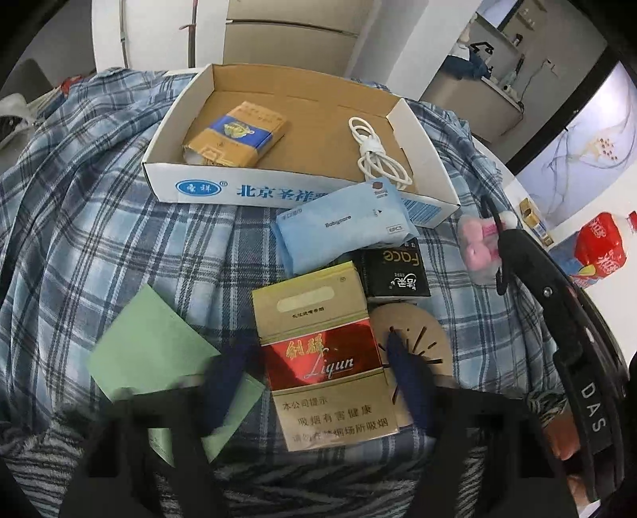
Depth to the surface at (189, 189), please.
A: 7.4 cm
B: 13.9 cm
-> B
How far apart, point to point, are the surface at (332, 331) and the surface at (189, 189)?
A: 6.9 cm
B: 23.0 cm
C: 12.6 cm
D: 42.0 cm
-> C
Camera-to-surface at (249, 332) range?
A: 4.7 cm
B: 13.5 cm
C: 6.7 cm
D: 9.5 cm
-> B
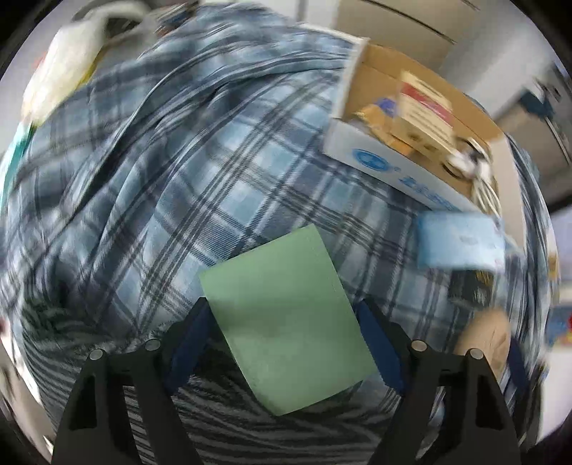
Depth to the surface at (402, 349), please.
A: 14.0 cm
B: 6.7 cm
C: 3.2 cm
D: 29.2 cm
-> B
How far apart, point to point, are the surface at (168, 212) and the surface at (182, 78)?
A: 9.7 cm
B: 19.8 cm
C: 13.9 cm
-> C
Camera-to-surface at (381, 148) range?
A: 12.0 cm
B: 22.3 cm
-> A
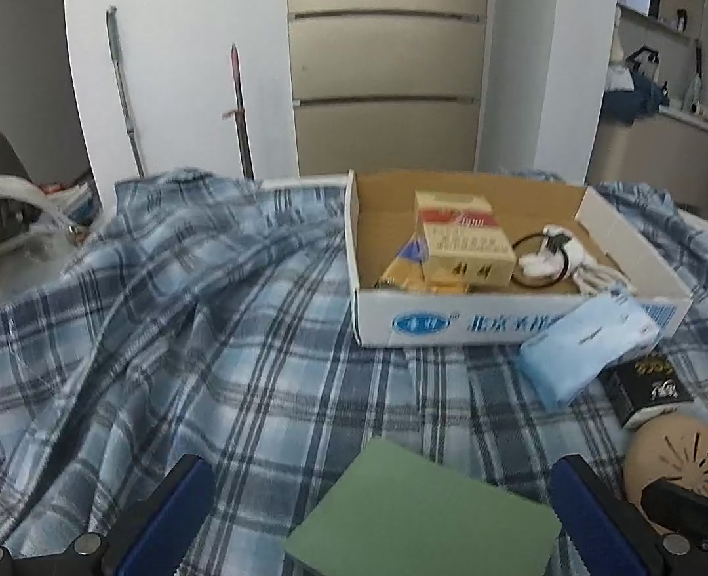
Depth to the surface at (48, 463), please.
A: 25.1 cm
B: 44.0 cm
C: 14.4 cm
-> C
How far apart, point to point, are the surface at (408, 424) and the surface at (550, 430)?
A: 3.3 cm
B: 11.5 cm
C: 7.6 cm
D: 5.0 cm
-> C
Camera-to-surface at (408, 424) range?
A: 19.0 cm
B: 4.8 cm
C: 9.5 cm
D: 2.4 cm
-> A
